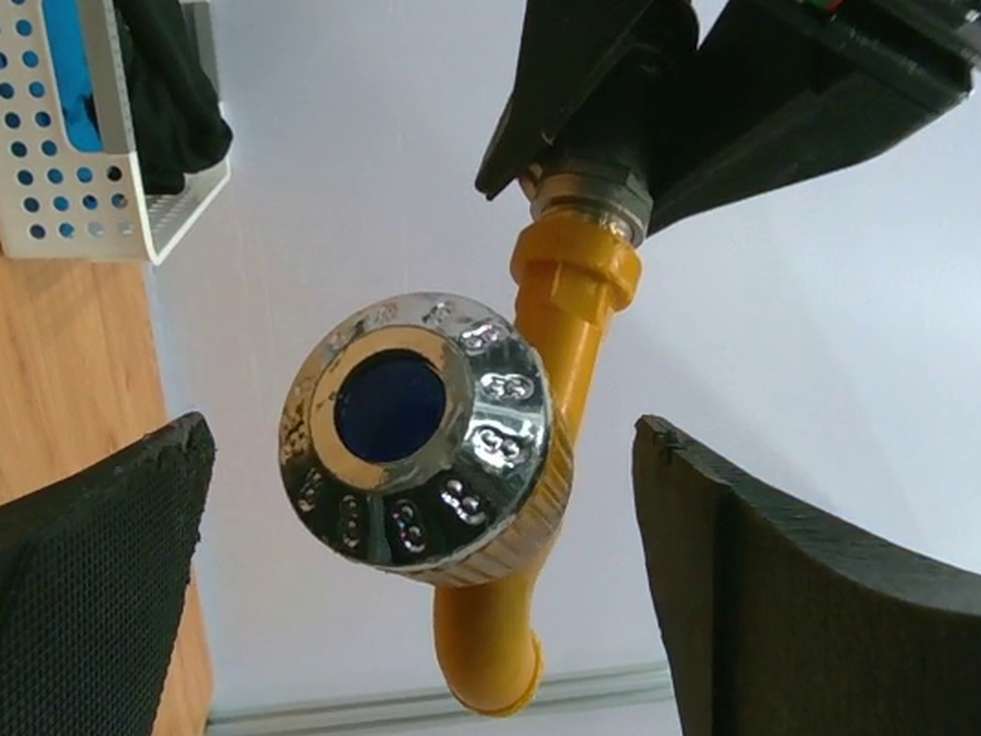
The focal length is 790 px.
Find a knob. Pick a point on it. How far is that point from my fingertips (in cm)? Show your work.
Where the fingertips would meet: pixel (423, 433), depth ≈ 14.9 cm
Knob: pixel (420, 439), depth ≈ 9.7 cm
Ahead = object depth − fingertip depth = 9.7 − 14.9 = -5.2 cm
Right of the fingertips ≈ 0.2 cm
Down from the fingertips ≈ -0.6 cm
Distance = √(ahead² + right² + down²) = √((-5.2)² + 0.2² + (-0.6)²) = 5.2 cm
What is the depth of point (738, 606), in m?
0.095
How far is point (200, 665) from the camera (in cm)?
80.5
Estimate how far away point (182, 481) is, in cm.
13.2
